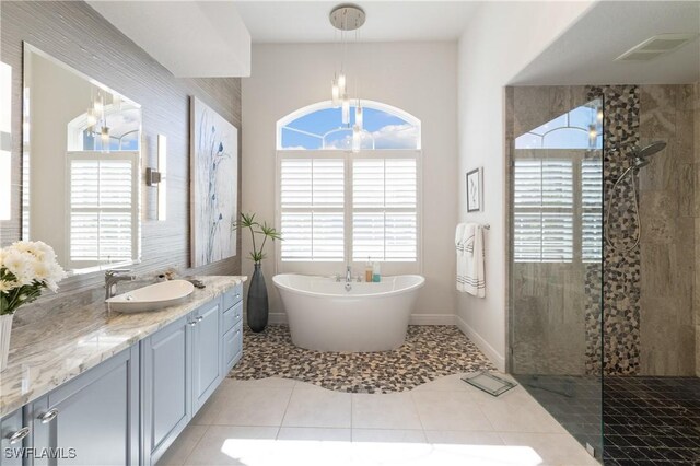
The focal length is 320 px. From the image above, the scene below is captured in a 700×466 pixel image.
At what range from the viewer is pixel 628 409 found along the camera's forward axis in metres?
2.30

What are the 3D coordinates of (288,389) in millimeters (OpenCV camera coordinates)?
(-485, 1232, 2525)

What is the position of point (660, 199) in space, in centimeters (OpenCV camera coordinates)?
(269, -29, 279)

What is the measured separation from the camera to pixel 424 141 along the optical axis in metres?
4.06

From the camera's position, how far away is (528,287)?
2.57 meters

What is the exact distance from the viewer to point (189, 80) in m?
2.96

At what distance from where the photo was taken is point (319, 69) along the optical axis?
406cm

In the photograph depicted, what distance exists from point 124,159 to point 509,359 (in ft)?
11.0

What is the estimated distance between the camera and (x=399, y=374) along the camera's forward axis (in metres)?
2.79

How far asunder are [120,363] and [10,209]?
0.86 meters

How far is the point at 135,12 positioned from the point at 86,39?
0.31 m

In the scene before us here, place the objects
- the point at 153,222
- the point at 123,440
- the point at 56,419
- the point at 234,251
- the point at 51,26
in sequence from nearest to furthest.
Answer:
1. the point at 56,419
2. the point at 123,440
3. the point at 51,26
4. the point at 153,222
5. the point at 234,251

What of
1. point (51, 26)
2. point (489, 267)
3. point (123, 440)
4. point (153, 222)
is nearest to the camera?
point (123, 440)

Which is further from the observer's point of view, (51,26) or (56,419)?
(51,26)

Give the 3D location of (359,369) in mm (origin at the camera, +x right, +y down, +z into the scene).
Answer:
(83, 1218, 2877)

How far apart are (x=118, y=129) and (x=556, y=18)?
2.84 m

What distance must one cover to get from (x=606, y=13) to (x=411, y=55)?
2591 mm

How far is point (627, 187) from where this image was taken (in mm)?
2803

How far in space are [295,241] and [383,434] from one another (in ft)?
8.35

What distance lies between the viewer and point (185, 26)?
2.03 metres

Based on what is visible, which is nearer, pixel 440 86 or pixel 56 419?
pixel 56 419

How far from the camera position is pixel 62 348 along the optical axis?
1248 millimetres

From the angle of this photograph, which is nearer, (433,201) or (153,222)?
(153,222)
